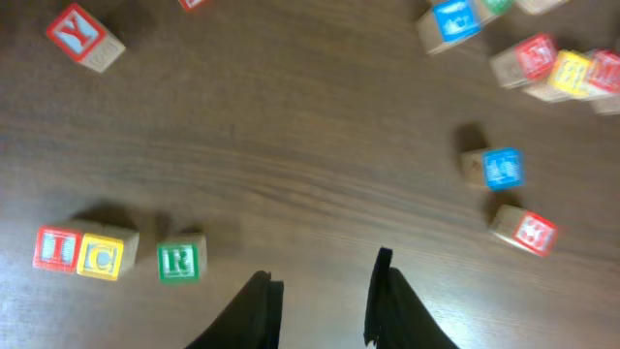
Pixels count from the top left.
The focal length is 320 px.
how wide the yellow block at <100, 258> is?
3.0cm
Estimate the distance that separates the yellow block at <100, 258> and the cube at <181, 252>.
5.9cm
